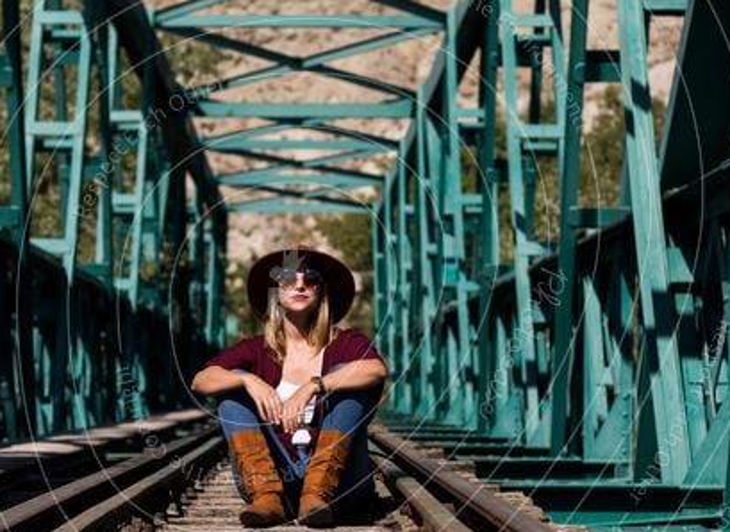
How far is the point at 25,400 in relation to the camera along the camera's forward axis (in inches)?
564

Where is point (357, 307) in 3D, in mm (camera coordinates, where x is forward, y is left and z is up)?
(72627, 300, -1750)

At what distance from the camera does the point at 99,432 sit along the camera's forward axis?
15.7 m

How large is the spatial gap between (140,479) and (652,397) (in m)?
2.80

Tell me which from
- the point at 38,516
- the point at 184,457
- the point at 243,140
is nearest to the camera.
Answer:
the point at 38,516

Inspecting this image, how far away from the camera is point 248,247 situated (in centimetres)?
7247

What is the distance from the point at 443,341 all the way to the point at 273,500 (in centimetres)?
1961

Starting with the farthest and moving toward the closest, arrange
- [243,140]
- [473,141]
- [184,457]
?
[243,140]
[473,141]
[184,457]

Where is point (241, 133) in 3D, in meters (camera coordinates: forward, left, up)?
(36.37, 2.57, 2.77)

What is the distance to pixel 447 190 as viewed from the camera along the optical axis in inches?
984

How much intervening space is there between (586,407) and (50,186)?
116 feet

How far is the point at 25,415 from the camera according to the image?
544 inches

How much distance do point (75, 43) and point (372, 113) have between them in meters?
14.1

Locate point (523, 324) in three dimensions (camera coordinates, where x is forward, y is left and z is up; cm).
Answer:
(1504, -136, -50)

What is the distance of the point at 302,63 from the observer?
27771 millimetres

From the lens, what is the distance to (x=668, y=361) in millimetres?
9355

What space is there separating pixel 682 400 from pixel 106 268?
469 inches

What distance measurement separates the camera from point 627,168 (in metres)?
10.4

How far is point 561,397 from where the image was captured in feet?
41.5

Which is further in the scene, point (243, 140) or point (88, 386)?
point (243, 140)

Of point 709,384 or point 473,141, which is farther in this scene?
point 473,141

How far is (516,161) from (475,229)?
8.00 m
